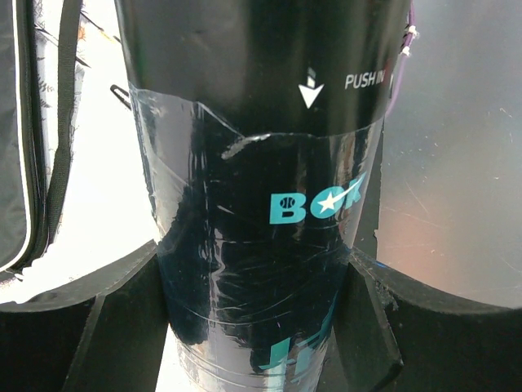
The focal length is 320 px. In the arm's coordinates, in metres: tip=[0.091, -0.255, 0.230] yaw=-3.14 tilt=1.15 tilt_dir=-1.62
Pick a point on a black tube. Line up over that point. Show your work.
Black tube: pixel (245, 123)
Spot straight below the gripper: (251, 237)
Error right in the picture ≈ -0.012 m
Error up in the picture ≈ 0.007 m
Picture right, in the arm's axes = (cos(yaw), sin(yaw)) = (cos(-3.14), sin(-3.14)) = (-1.000, -0.002)
Picture up, in the arm's axes = (-sin(yaw), cos(yaw)) = (0.002, -1.000)
Move = error right · picture right + error up · picture up = -0.012 · (-1.000, -0.002) + 0.007 · (0.002, -1.000) = (0.012, -0.007) m
Goal = tip + move = (0.091, -0.255) + (0.012, -0.007) = (0.103, -0.262) m
Length of the move = √(0.012² + (-0.007)²) = 0.014 m
Lined up before moving (within 0.02 m)? 0.014 < 0.02, so yes
